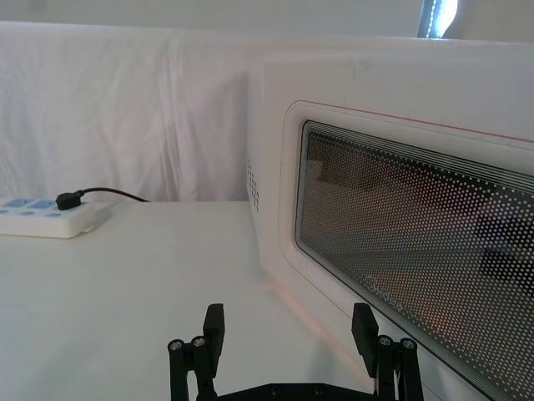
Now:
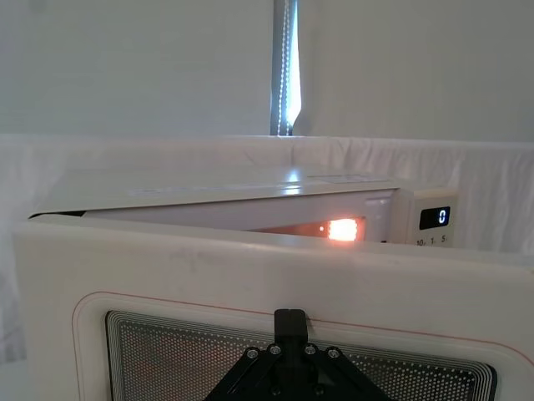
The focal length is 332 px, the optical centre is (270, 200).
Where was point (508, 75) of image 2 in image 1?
out of view
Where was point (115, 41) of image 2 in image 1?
out of view
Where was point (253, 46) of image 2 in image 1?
out of view
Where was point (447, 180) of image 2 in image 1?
out of view
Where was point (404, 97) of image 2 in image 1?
out of view
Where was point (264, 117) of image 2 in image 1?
[412, 24]
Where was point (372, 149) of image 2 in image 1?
out of view
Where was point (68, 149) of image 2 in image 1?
[248, 41]
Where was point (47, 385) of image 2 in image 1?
[279, 162]
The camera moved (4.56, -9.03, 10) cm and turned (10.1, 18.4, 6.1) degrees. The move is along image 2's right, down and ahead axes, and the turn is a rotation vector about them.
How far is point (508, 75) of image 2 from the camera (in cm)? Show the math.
In image 1: out of view, so can't triangulate
Depth by eye ≈ 106.3 cm
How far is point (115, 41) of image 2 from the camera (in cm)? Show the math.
In image 1: out of view, so can't triangulate
Depth by eye ≈ 69.0 cm
